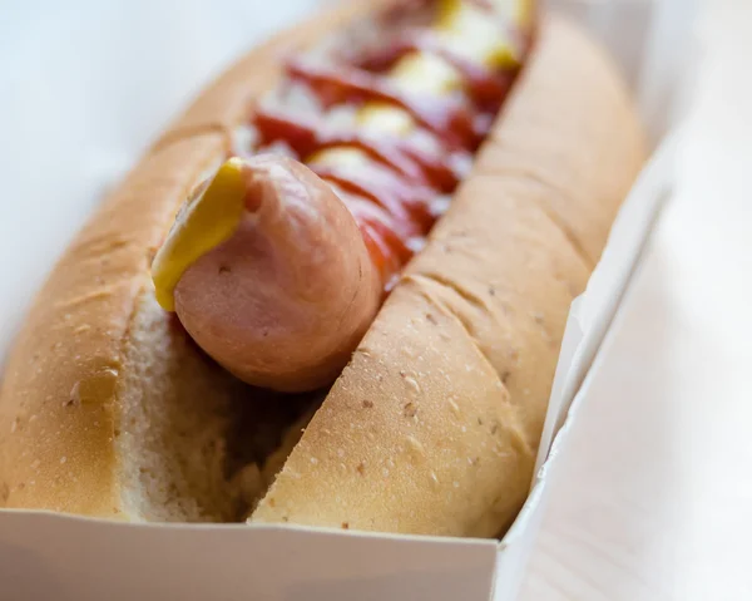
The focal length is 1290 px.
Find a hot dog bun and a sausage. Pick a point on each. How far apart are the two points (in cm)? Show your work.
Hot dog bun: at (476, 320), depth: about 20.6 cm
Sausage: at (278, 279), depth: about 17.1 cm
Gap in the image plane: about 3.0 cm
Depth gap = 20.6 - 17.1 = 3.5 cm
Total distance = sqrt(gap in the image plane^2 + depth gap^2) = sqrt(3.0^2 + 3.5^2) = 4.6 cm
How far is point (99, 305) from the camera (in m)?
0.203
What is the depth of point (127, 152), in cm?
28.4
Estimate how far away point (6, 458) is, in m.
0.194
